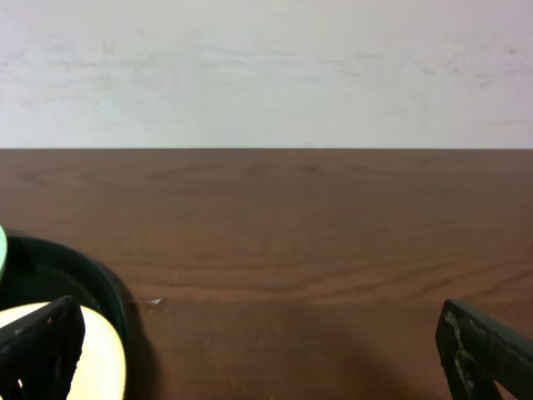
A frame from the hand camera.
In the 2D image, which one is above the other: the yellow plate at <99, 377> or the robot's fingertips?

the robot's fingertips

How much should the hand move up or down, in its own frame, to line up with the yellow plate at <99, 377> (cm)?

12.9 down

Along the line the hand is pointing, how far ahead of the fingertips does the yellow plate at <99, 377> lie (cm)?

8.9

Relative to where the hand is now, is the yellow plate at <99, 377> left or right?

left

